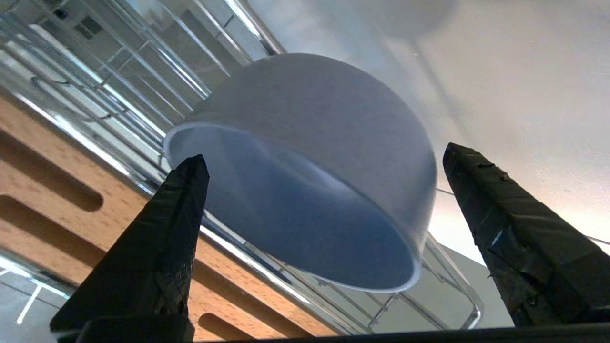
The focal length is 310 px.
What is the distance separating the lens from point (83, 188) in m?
0.128

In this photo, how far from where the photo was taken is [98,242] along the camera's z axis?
0.131m

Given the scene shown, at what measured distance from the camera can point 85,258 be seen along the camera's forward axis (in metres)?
0.127

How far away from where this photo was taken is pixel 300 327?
178 mm

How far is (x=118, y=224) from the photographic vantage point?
5.31 inches

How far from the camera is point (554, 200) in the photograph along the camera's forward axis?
25.9cm

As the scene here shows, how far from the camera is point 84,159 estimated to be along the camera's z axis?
0.406 ft

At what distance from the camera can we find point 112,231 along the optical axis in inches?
5.27
